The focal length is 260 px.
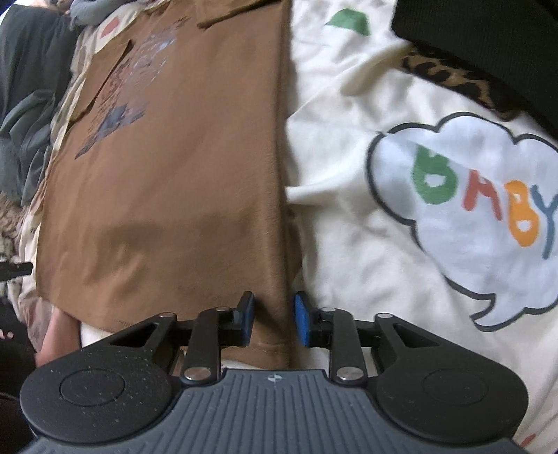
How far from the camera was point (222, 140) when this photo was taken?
19.6cm

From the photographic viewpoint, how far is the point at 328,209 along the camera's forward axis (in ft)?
0.512

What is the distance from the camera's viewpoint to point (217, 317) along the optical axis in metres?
0.089

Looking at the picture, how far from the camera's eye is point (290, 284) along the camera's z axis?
0.152 metres

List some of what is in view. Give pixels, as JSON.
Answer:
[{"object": "black garment", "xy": [488, 35]}]

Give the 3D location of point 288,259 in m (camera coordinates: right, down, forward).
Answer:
(0.007, 0.016, 0.158)

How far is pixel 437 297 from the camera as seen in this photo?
121 mm

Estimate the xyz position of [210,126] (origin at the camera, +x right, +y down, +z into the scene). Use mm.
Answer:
(-58, -93, 207)

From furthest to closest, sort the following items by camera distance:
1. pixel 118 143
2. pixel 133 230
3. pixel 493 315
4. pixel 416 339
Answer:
pixel 118 143, pixel 133 230, pixel 493 315, pixel 416 339

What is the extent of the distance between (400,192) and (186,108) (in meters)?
0.212

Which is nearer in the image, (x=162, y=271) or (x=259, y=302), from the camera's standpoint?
(x=259, y=302)

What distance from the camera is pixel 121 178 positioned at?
0.245 metres

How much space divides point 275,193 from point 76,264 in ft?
0.950

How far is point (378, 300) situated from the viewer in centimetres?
13.5

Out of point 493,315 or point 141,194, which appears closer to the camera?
point 493,315

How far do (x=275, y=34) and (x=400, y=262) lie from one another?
0.243m

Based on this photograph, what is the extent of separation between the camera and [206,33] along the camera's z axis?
0.260 m

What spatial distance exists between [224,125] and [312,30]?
5.31 inches
